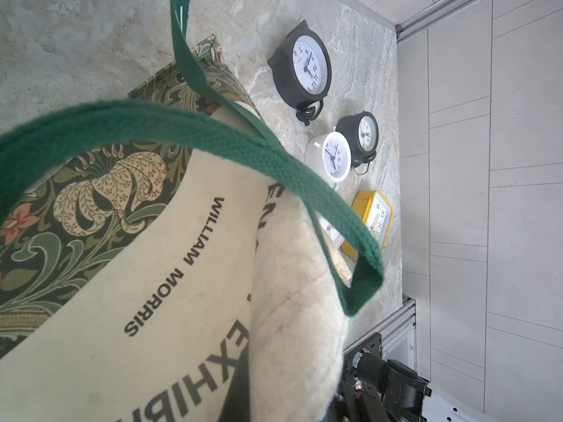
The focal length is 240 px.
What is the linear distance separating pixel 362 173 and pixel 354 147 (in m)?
0.106

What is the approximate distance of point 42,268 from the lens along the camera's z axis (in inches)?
6.52

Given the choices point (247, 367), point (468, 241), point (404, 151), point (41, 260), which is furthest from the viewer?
point (404, 151)

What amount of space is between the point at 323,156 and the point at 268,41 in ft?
0.663

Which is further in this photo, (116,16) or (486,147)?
(486,147)

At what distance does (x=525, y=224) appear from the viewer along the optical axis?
1.848 feet

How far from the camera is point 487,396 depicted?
0.648 metres

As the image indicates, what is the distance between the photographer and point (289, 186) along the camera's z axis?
0.263 feet

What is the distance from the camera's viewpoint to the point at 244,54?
1.196ft

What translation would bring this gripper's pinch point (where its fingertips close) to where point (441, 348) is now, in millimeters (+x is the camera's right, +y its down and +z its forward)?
(463, 316, 620)

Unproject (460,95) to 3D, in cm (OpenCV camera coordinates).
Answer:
(42.0, -25.7, 61.8)

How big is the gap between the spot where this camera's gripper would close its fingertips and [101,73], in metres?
0.310

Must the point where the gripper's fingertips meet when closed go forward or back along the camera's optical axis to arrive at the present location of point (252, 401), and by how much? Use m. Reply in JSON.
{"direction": "back", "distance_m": 0.030}

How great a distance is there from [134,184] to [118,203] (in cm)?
2.0

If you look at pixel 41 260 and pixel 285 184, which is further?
pixel 41 260

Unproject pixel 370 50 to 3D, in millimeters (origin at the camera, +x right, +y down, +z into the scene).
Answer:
(205, -353, 591)

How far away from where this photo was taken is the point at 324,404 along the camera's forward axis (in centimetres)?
6.2

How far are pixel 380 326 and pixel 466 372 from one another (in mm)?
259

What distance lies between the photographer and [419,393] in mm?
441

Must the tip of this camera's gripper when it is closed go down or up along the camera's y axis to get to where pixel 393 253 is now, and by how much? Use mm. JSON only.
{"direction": "down", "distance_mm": 62}

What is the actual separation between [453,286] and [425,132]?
15.49 inches

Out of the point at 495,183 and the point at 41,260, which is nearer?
the point at 41,260

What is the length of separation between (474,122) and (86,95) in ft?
2.476

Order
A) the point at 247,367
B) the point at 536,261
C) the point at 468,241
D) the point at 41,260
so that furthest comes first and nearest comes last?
the point at 468,241 > the point at 536,261 > the point at 41,260 > the point at 247,367

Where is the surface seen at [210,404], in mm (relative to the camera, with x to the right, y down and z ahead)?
(-19, 48, 60)

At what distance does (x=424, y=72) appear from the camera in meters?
0.662

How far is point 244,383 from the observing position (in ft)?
0.207
